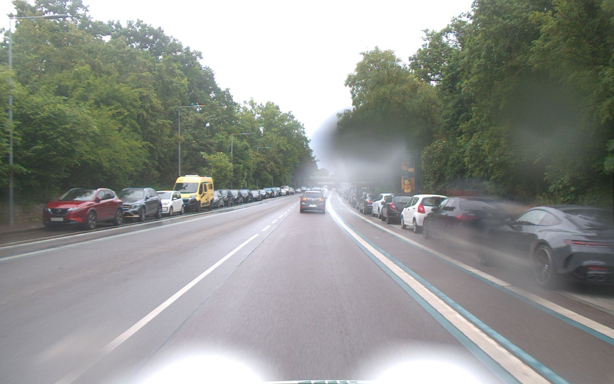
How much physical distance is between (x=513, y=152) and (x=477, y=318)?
68.0ft

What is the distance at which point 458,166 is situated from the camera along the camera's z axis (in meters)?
39.0

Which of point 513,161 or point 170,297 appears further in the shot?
point 513,161

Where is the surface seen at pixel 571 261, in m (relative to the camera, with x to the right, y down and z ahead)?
(4.11, 1.09, 8.17)

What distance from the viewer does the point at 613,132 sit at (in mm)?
19588

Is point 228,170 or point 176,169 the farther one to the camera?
point 228,170

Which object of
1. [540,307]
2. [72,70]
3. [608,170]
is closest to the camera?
[540,307]

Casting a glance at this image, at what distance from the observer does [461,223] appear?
14.2m

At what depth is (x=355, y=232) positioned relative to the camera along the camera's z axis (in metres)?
19.9

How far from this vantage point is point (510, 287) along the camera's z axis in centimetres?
864

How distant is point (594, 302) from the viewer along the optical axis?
7592mm

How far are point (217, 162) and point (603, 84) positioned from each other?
4719cm

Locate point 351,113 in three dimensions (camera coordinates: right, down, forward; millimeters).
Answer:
(3366, -6077, 43744)

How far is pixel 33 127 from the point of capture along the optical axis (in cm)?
2224

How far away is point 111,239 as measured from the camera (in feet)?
54.8

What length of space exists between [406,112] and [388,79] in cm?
466

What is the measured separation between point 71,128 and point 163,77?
21982 mm

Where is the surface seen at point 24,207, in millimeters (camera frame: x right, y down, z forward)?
(-12796, 801, 22968)

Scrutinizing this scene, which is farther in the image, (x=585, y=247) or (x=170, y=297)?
(x=585, y=247)

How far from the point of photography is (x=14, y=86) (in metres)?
17.6

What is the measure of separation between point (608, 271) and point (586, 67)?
15.5 m

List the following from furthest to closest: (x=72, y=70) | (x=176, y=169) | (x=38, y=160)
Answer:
(x=176, y=169) → (x=72, y=70) → (x=38, y=160)

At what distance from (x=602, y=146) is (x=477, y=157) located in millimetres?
11798
